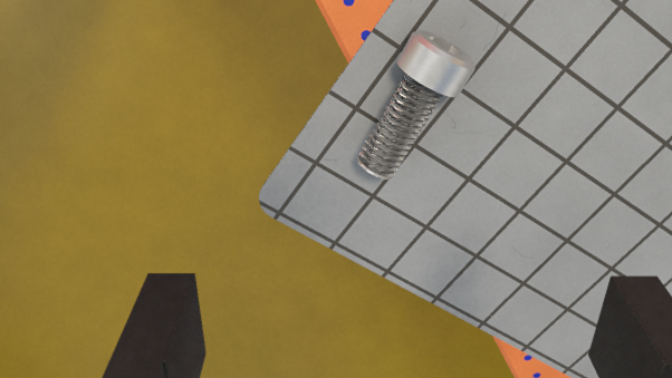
Give me the depth of the bolt at (x=414, y=99). Use a full sentence. Answer: The distance from the camera to the bolt at (x=414, y=99) is 0.213 meters.
Which is nearer to us in this shot, point (x=386, y=217) or point (x=248, y=357)? Use a full sentence. Answer: Depth-wise, of point (x=386, y=217) and point (x=248, y=357), the nearer is point (x=386, y=217).
When you look at this photo, can you tell me which of the two, point (x=351, y=346) or point (x=478, y=133), is positioned farther away from the camera that took it? Use a full sentence. Answer: Out of point (x=351, y=346) and point (x=478, y=133), the one further from the camera is point (x=351, y=346).
How much distance separates the camera from point (x=469, y=46)? Use a full sentence. Answer: The distance from the camera to point (x=469, y=46) comes out to 0.222 meters.
